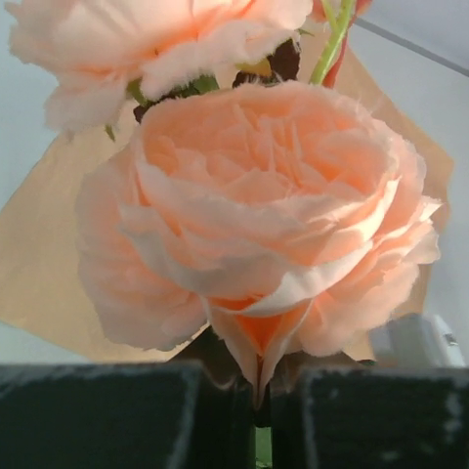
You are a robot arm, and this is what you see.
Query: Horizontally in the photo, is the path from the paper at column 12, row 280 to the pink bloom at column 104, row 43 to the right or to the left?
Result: Right
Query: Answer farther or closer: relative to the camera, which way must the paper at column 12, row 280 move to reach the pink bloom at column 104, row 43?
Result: Closer
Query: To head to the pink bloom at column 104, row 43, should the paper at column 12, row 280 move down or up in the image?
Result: Up
